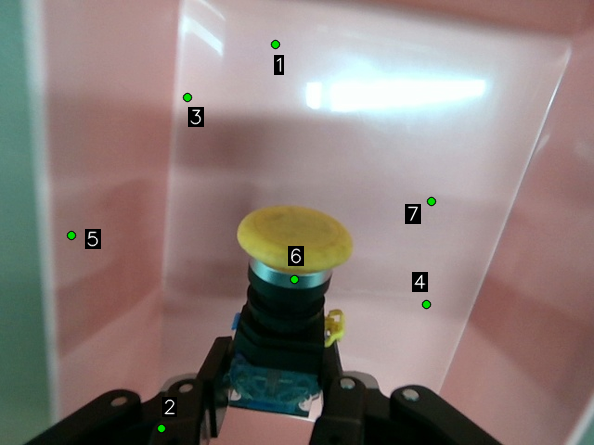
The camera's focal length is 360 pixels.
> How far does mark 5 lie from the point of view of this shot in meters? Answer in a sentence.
I'd estimate 0.165 m.
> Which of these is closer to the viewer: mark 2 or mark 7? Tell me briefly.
Should be mark 2.
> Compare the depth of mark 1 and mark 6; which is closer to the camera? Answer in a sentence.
Mark 6 is closest.
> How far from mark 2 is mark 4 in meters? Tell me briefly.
roughly 0.198 m
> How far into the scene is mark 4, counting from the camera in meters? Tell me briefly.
Roughly 0.245 m from the viewpoint.
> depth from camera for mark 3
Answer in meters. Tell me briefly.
Depth: 0.217 m.
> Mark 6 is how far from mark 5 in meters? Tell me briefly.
Estimated: 0.115 m.
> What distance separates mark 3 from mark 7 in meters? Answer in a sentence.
I get 0.163 m.
